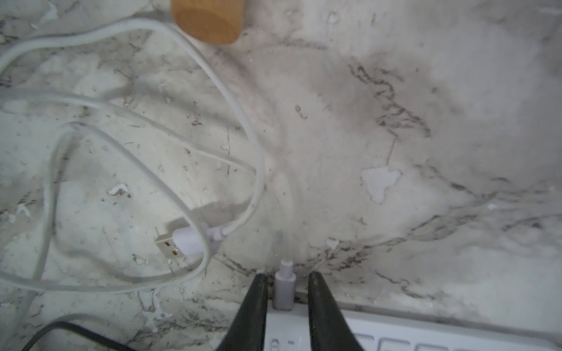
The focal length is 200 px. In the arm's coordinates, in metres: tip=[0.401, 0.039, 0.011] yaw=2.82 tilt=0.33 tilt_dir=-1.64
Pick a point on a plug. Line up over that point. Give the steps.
Plug: at (284, 288)
Where the gripper would land: (283, 286)
Offset right in the image ≈ 0.000 m
Offset up in the image ≈ 0.000 m
Image right, in the arm's axes = (cos(yaw), sin(yaw)) = (cos(2.82), sin(2.82)) = (-0.949, 0.316)
Image up, in the arm's axes = (-sin(yaw), cos(yaw)) = (-0.316, -0.949)
Move = offset right · image right + offset up · image up = 0.000 · (-0.949, 0.316) + 0.000 · (-0.316, -0.949) = (0.000, 0.000) m
Goal = tip + move = (0.401, 0.039) + (0.000, 0.000) = (0.401, 0.039) m
Distance to move = √(0.000² + 0.000²) = 0.000 m
Already lined up (within 0.02 m)? 0.000 < 0.02, so yes
